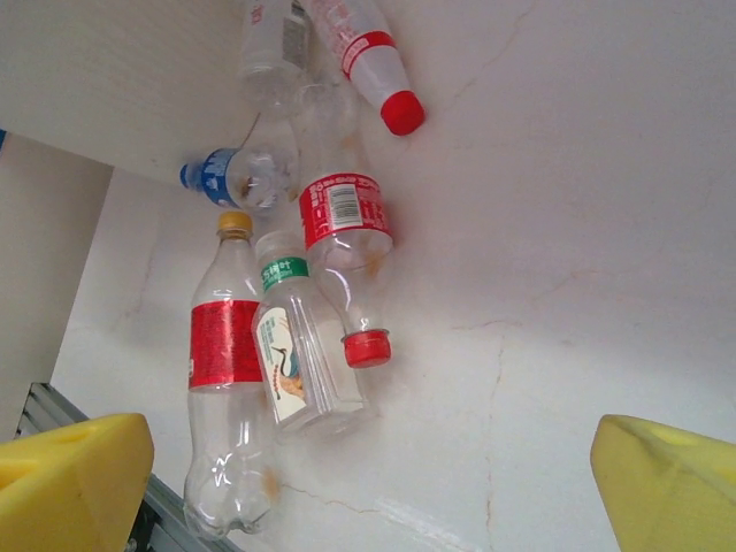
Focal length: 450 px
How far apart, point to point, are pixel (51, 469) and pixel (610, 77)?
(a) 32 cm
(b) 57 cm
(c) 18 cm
(a) 32 cm
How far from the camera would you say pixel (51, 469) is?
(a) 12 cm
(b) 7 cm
(b) 7 cm
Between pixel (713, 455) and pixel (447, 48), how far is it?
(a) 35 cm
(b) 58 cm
(a) 35 cm
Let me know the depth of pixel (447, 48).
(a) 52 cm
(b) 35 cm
(b) 35 cm
